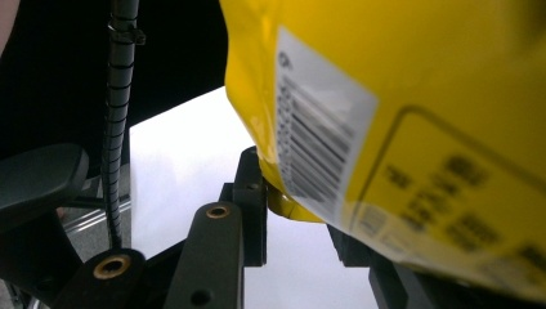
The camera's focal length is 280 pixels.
### How far back from the lens is point (48, 263)? Use metres.
0.287 m

### Distance of point (192, 110) relative to point (48, 263)? Use metres.
0.239 m

### Estimate the distance between the camera and point (40, 263). Use metres.
0.282 m

### Identify the one closer to the camera: point (56, 182) or point (359, 255).
point (359, 255)

### How far off is point (253, 289) from whoever took this picture? Use metres.
0.208 m

